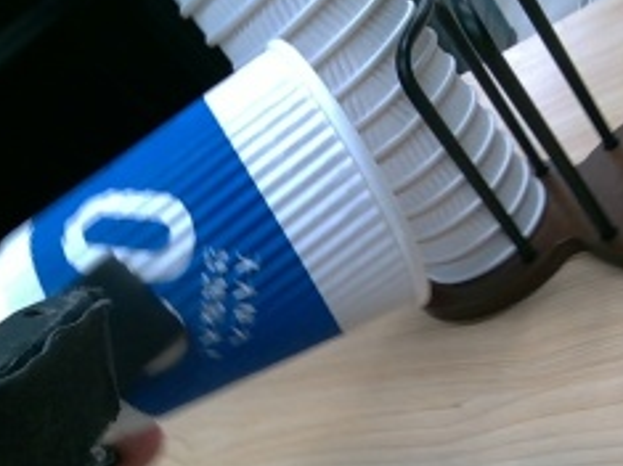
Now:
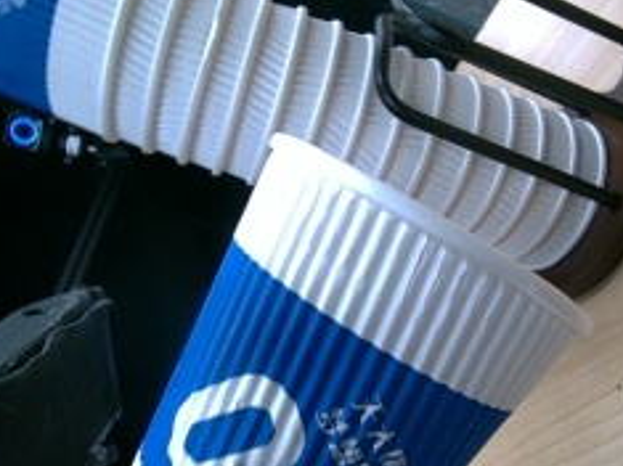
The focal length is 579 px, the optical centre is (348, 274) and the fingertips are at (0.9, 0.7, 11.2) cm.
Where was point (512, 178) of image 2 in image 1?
[463, 192]
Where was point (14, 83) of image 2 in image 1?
out of view
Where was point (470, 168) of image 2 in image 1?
[434, 163]
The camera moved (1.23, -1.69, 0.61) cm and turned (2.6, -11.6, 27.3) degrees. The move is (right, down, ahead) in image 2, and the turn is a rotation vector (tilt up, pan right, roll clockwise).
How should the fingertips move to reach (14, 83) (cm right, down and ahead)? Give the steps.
Match in image 1: out of view, so can't triangulate
Depth by eye ≈ 21.6 cm
Right of the camera ≈ -12.6 cm
Down from the camera ≈ -7.2 cm
Offset = (right, down, depth) − fingertips = (-12.6, -7.2, 21.6) − (0.9, 0.7, 11.2) = (-13.5, -7.9, 10.4) cm
Is that point where the fingertips would close? no
